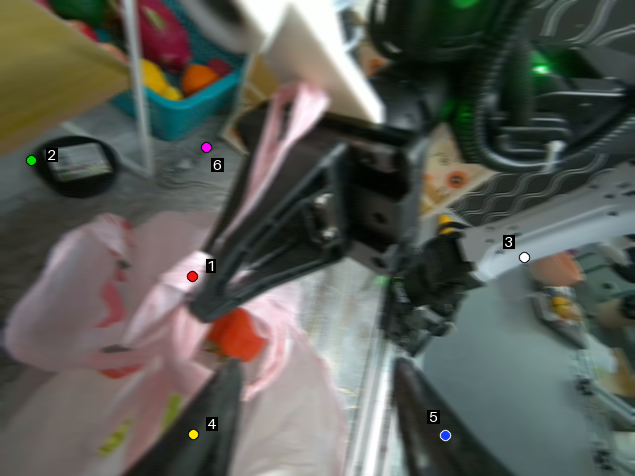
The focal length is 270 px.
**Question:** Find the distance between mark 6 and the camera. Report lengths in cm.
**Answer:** about 45.9 cm

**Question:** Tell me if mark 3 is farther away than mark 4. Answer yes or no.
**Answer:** yes

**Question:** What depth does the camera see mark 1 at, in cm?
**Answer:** about 10.9 cm

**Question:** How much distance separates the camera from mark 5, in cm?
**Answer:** about 6.2 cm

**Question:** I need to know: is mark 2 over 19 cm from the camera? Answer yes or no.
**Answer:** yes

